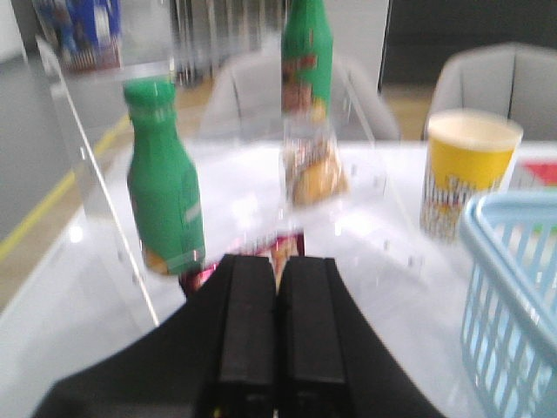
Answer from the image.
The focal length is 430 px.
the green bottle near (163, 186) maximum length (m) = 0.19
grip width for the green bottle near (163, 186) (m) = 0.06
